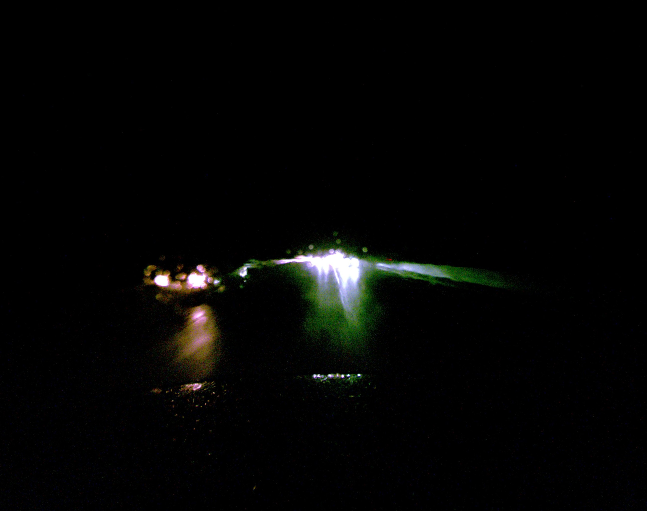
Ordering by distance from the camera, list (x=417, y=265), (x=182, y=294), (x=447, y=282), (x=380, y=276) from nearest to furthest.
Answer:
(x=182, y=294), (x=447, y=282), (x=417, y=265), (x=380, y=276)

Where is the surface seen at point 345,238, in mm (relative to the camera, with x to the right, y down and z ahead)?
(315, -297, 3525)

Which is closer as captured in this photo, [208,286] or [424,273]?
[208,286]

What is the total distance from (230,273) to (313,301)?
4.70 meters

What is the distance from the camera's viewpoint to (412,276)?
15277 mm

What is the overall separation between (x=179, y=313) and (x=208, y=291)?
1346 mm

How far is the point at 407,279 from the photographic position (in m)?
14.1

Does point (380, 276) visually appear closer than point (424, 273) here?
No

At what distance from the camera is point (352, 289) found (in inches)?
431

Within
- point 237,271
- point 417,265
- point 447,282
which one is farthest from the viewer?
point 417,265

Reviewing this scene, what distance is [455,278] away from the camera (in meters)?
10.2

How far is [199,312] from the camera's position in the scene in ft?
24.9

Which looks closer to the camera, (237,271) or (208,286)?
(208,286)

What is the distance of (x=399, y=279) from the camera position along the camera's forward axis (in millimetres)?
14591

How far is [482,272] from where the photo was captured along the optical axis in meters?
8.39

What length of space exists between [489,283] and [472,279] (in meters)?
0.87

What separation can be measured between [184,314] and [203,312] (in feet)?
1.79

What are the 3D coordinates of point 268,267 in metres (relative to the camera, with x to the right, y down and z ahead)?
(-9.10, 1.50, 36.75)

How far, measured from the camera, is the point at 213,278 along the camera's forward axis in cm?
922

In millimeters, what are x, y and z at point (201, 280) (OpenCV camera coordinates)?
(-4702, 865, 8648)

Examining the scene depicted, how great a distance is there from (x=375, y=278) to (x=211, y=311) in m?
10.5

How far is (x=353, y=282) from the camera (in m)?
13.5

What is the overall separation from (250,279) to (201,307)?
31.7 feet
